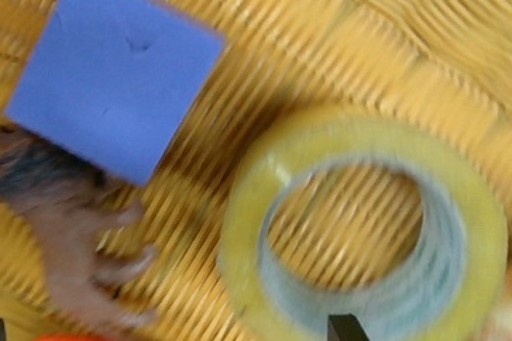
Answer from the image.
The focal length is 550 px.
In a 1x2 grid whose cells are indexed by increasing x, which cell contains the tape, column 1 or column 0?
column 1
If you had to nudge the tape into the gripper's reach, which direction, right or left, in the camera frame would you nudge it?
left
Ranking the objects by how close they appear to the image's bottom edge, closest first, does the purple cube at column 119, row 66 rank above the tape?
no
